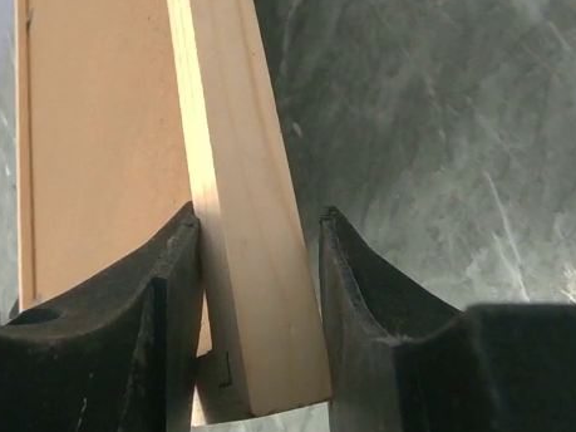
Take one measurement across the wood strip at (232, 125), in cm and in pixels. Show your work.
Physical span ≈ 2.3 cm
Edges: (183, 134), (276, 118)
Span in pixels = √((276 − 183)² + (134 − 118)²) = 94 px
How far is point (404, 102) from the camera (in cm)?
22.1
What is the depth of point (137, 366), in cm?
8.0
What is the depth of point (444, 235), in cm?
20.9
